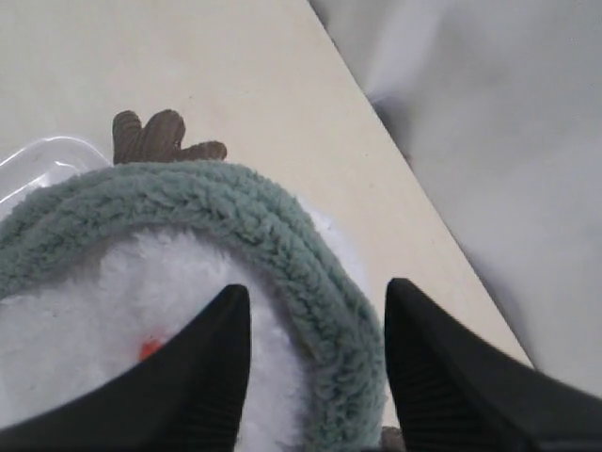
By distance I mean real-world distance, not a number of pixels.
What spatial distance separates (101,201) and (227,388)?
0.083m

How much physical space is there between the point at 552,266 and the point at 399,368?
1.021 feet

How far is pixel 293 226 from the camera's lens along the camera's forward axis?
0.132 m

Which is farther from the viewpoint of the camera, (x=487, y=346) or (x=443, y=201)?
(x=443, y=201)

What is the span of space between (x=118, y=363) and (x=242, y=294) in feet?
0.257

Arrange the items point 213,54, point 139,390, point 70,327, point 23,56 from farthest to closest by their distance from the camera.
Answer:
point 213,54 → point 23,56 → point 70,327 → point 139,390

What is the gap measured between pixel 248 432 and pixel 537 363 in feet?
1.204

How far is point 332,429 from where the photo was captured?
0.436ft

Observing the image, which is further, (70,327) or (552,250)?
(552,250)

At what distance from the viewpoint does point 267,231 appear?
0.130 metres

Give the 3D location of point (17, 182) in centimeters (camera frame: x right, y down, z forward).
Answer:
(-17.5, -1.6, 28.9)

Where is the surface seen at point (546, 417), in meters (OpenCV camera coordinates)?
(0.030, 0.026, 0.057)

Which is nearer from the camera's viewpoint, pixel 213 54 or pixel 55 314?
pixel 55 314

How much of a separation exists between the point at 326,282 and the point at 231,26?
0.321 m

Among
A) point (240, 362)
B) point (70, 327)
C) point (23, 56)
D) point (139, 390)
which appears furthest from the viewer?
point (23, 56)

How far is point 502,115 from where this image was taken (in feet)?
1.111

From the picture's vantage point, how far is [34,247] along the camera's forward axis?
0.164m

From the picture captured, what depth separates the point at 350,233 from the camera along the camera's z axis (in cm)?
37.9

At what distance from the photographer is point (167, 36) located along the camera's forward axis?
1.199 ft

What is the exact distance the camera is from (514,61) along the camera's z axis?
1.031 ft

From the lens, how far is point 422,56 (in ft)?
1.230

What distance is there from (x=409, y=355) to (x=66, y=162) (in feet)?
0.911

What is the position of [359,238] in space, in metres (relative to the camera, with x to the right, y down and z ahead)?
(0.049, 0.026, 0.381)
